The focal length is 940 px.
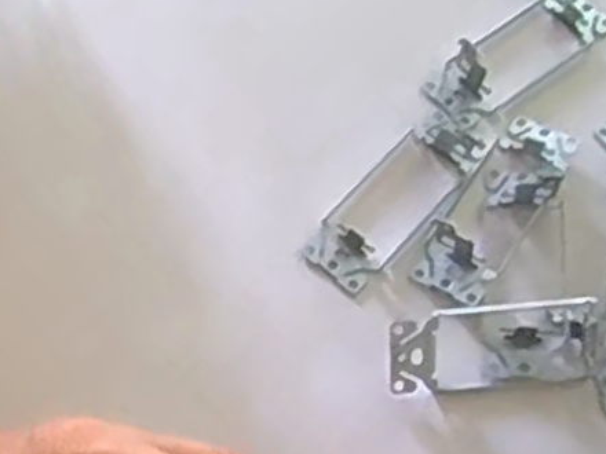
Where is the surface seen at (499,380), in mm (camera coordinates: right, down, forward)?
(85, 67, 422)

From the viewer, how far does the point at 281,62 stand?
0.492m

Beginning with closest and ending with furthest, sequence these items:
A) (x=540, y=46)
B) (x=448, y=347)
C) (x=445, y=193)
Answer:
(x=448, y=347), (x=445, y=193), (x=540, y=46)

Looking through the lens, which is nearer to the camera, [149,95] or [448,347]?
[448,347]

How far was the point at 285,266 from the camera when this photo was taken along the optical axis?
0.442 metres

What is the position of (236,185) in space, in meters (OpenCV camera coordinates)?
(-0.033, -0.020, 0.466)

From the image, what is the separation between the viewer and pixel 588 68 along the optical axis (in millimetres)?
507

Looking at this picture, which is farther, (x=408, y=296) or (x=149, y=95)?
(x=149, y=95)

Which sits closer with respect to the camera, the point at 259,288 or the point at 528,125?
the point at 259,288

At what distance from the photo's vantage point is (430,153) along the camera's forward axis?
47.4 centimetres

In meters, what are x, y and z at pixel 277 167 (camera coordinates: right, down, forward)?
(-0.013, -0.029, 0.469)

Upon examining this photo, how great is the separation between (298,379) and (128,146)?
5.90 inches

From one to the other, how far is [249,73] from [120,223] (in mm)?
103

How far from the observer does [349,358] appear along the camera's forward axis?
417 millimetres

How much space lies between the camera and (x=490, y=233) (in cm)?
45.1

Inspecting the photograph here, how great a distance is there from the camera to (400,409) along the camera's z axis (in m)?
0.409

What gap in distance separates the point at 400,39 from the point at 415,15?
0.66 inches

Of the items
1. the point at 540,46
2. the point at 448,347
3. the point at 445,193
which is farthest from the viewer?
the point at 540,46

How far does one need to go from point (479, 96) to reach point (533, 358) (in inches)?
5.52

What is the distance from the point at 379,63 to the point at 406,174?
0.215 ft

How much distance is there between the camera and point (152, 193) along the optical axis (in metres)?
0.463

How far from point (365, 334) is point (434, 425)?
4.9 centimetres

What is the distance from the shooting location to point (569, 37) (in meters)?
0.517
